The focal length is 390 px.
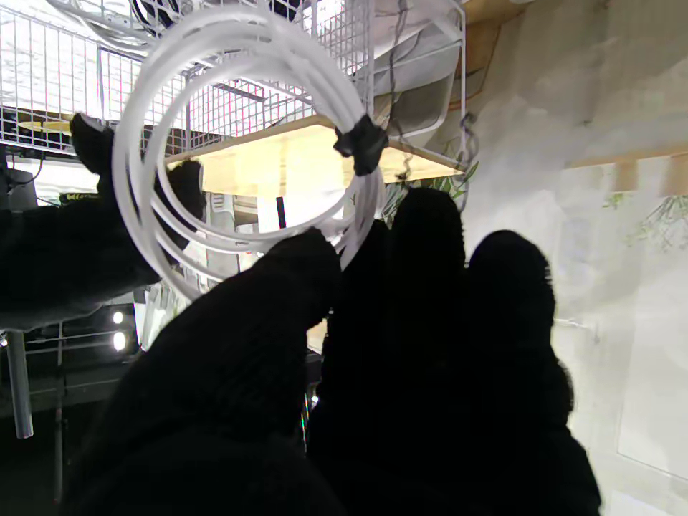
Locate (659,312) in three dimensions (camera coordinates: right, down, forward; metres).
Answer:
(0.363, 0.063, 0.441)

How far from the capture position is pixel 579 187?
1.770 feet

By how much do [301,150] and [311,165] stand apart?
0.194 feet

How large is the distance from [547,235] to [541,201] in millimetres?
54

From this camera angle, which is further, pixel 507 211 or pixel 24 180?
pixel 24 180

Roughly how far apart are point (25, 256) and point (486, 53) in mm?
786

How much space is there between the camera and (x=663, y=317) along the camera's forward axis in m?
0.438

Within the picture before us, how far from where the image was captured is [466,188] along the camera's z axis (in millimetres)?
704

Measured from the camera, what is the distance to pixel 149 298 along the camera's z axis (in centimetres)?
297.8

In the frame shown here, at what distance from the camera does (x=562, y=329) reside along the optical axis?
528 millimetres

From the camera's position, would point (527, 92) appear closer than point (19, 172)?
Yes

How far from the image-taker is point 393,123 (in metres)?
0.900

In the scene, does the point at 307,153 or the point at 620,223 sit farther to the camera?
the point at 620,223

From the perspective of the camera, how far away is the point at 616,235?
492 millimetres

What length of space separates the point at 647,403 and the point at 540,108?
1.430 feet

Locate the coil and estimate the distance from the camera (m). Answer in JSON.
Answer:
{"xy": [241, 144], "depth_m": 0.322}

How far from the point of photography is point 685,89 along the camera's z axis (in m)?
0.460

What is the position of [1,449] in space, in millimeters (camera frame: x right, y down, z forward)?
(-3838, 2146, 4270)
